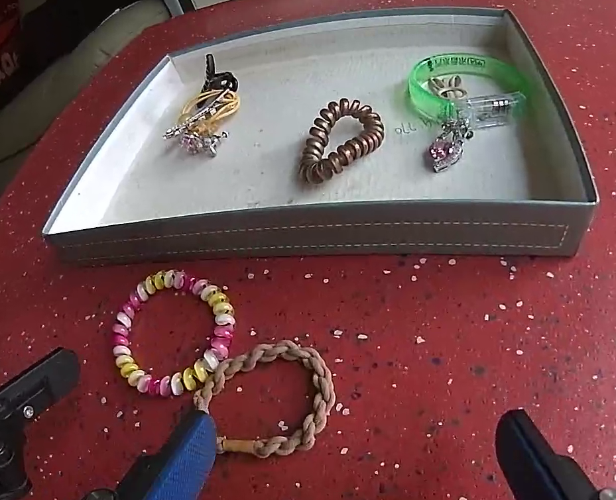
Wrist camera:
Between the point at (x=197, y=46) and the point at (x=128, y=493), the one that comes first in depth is the point at (x=128, y=493).
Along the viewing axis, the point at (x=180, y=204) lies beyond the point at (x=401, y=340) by 8.3 cm.
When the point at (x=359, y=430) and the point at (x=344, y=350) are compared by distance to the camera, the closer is the point at (x=359, y=430).
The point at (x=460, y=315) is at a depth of 15.4 cm.
